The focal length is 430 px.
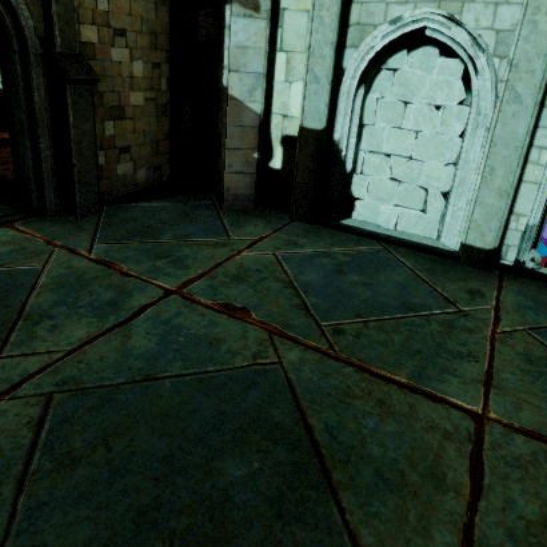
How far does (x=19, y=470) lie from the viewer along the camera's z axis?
11.6 feet

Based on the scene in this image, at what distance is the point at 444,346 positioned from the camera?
5521mm

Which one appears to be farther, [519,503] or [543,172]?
[543,172]

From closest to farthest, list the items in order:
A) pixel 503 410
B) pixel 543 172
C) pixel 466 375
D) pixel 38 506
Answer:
pixel 38 506
pixel 503 410
pixel 466 375
pixel 543 172

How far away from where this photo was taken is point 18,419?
396cm

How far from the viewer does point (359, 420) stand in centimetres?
431

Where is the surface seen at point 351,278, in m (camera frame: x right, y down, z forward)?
(1.25, 0.03, 6.96)

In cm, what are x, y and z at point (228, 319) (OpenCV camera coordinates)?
(-58, 56, 564)

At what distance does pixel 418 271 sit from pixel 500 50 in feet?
12.5

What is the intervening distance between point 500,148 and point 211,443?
619 centimetres

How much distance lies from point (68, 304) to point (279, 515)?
3753 mm

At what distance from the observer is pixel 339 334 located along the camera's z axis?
5.55 meters

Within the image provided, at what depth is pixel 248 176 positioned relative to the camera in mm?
9180

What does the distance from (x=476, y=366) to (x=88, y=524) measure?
425cm

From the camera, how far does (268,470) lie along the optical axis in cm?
375

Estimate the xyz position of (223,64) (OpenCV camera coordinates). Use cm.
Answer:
(-104, -436, 838)

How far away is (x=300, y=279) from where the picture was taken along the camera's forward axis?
677 cm

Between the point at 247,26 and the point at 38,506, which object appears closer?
the point at 38,506

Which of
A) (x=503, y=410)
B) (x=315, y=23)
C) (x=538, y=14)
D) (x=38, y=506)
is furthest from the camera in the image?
(x=315, y=23)

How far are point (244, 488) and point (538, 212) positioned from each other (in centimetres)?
651

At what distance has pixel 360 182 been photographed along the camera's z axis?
28.9 ft

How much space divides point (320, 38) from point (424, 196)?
3619mm

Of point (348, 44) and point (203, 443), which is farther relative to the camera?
point (348, 44)
